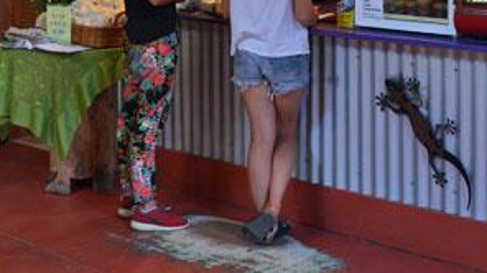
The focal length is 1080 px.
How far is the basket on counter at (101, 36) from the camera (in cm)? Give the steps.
Edges: (71, 36), (125, 37)
Physical size ≈ 29.9 cm
Size in the image = √((125 − 71)² + (37 − 36)²) = 54 px
Depth = focal length × physical size ÷ size in the image = 1080 × 29.9 ÷ 54 = 598.0 cm
